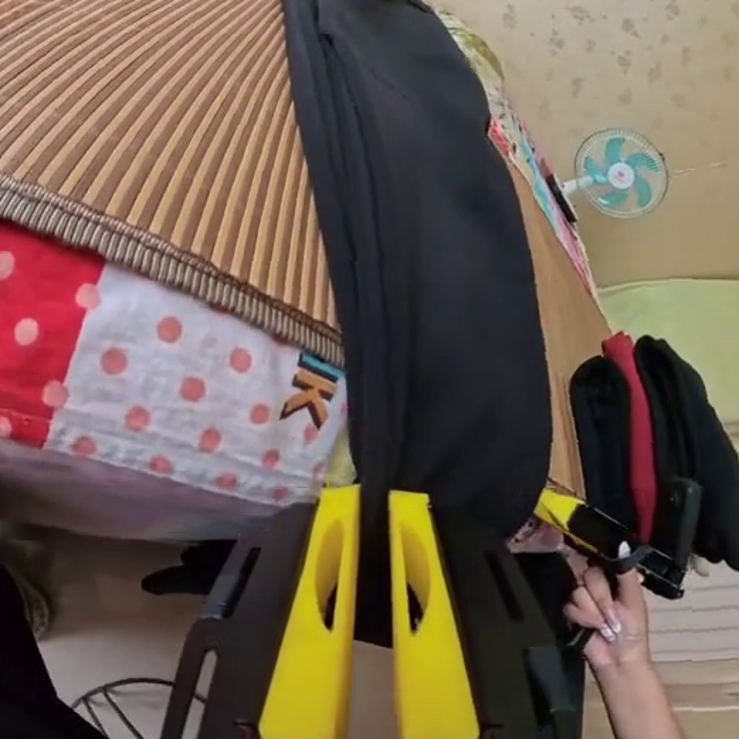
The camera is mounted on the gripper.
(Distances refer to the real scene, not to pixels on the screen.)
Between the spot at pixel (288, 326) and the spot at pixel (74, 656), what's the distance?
26.3 in.
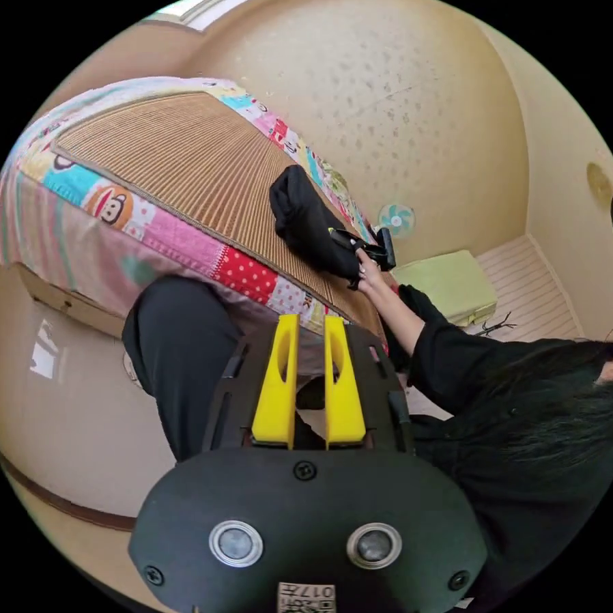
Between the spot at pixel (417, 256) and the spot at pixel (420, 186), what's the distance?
36.7 in.
